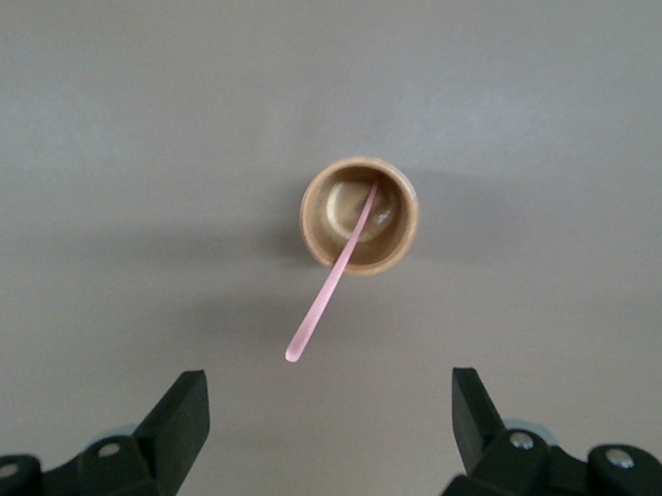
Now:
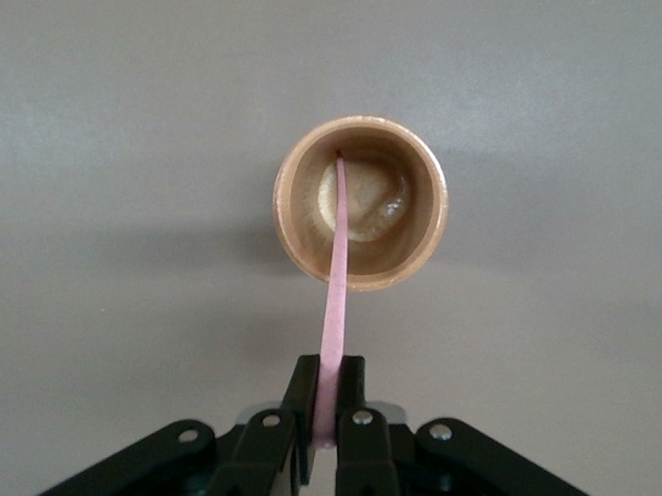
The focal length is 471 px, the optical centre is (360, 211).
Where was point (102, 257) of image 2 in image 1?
[151, 256]
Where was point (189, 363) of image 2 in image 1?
[221, 338]
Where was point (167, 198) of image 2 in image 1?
[201, 208]
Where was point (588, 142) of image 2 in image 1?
[529, 156]
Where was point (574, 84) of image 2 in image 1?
[516, 111]
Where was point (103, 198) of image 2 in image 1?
[151, 209]
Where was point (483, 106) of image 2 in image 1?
[446, 130]
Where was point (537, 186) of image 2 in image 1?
[491, 191]
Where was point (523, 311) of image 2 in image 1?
[483, 289]
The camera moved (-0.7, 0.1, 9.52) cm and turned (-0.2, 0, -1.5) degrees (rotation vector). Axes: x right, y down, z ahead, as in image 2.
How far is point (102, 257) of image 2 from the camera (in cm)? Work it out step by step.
Match in image 1: (151, 256)
Lens distortion: small
Corrected for the turn = (151, 256) rotated by (0.2, 0, 1.5) degrees = (150, 249)
Disparity in x = 150 − 102 = 48 px
Pixels from centre = 150 − 360 = -210 px
Depth = (focal length × move right − pixels from centre × move ahead) ÷ disparity = (471 × (-0.7) − (-210) × 9.52) ÷ 48 = (-329.7 − (-1999.2)) ÷ 48 = 1669.5 ÷ 48 = 34.8 cm
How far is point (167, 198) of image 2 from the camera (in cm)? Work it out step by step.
Match in image 1: (201, 208)
Lens distortion: small
Corrected for the turn = (201, 208) rotated by (0.2, 0, 1.5) degrees = (201, 202)
Disparity in x = 201 − 167 = 34 px
Pixels from centre = 201 − 360 = -159 px
Depth = (focal length × move right − pixels from centre × move ahead) ÷ disparity = (471 × (-0.7) − (-159) × 9.52) ÷ 34 = (-329.7 − (-1513.68)) ÷ 34 = 1183.98 ÷ 34 = 34.8 cm
